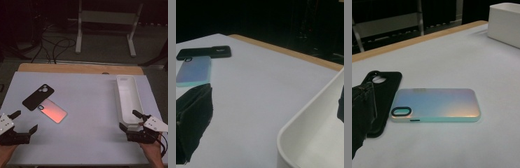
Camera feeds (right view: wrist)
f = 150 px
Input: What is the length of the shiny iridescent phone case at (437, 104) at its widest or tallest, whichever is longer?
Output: Approximately 14.6 cm
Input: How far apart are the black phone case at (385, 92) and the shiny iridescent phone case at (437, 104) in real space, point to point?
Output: Approximately 10.4 cm
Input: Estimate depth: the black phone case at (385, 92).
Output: Approximately 28.6 cm
